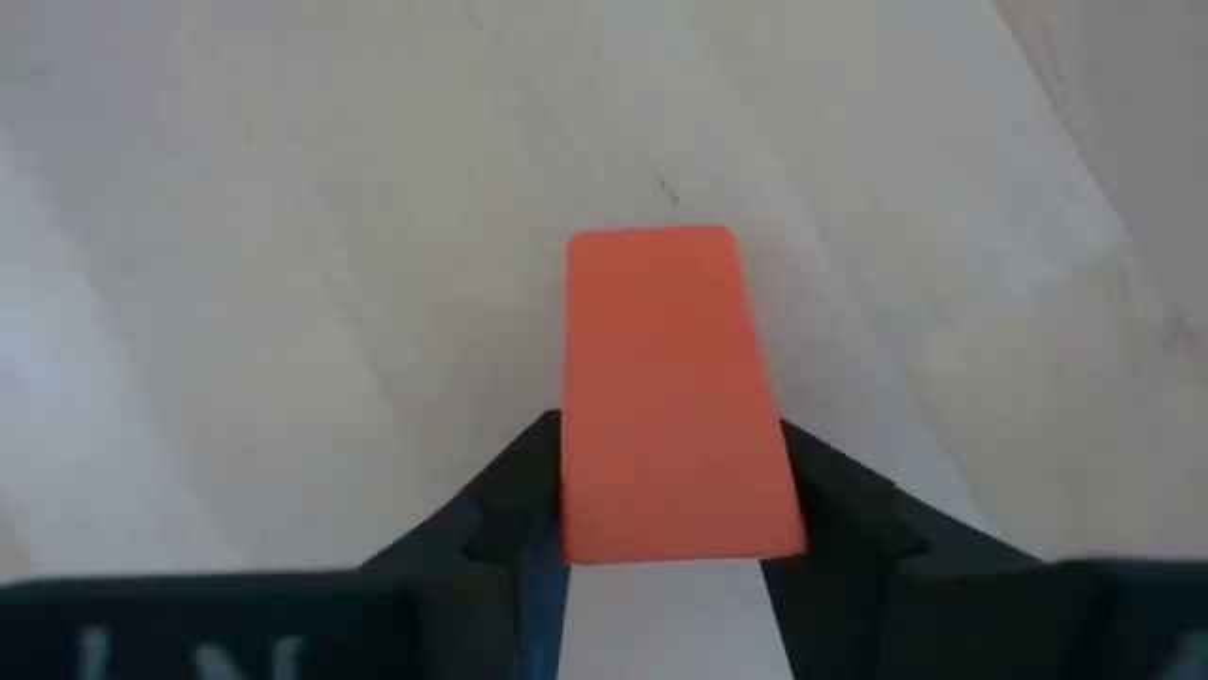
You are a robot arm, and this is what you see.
Operator: I'm about to grab the red block. How wide is it?
Robot: 2.8 centimeters
Operator: The red block — depth?
Robot: 8.2 centimeters
